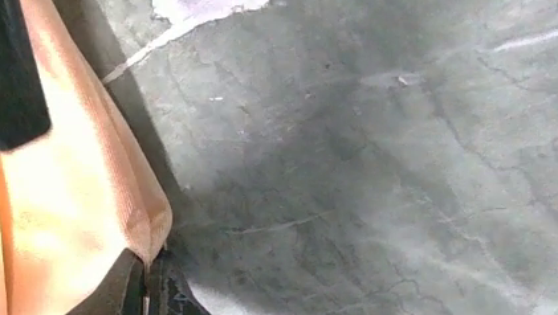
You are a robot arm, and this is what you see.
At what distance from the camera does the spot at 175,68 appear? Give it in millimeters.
Looks like 133 millimeters.
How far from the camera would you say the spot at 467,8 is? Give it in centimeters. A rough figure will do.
Looks like 11 centimeters.
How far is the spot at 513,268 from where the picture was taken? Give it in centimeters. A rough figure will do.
Roughly 12 centimeters.
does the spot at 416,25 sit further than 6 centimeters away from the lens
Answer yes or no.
Yes
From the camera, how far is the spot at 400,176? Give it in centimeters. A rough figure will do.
Roughly 12 centimeters.
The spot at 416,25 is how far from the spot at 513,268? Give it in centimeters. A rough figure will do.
Best guess: 5 centimeters.
